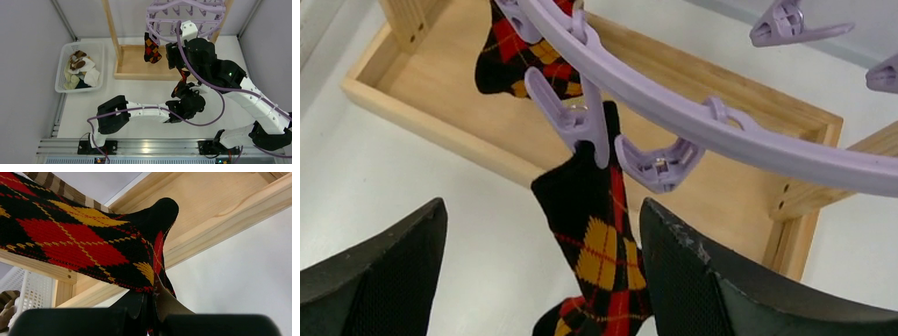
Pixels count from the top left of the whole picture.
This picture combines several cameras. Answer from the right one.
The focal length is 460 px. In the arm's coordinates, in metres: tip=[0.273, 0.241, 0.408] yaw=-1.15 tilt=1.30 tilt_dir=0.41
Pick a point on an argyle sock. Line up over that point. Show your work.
Argyle sock: at (601, 243)
Spot straight below the gripper: (533, 309)
Error right in the picture ~ 0.034 m
Error up in the picture ~ 0.009 m
Picture right, in the arm's axes = (cos(yaw), sin(yaw)) = (cos(-1.15), sin(-1.15)) = (0.408, -0.913)
Picture up, in the arm's axes = (-sin(yaw), cos(yaw)) = (0.913, 0.408)
Move = error right * picture right + error up * picture up = 0.034 * (0.408, -0.913) + 0.009 * (0.913, 0.408) = (0.022, -0.027) m
New position = tip + move = (0.273, 0.241) + (0.022, -0.027) = (0.295, 0.214) m
Distance to move = sqrt(0.022**2 + (-0.027)**2) = 0.035 m
Lined up before the move (within 0.02 m)? 0.035 >= 0.02, so no
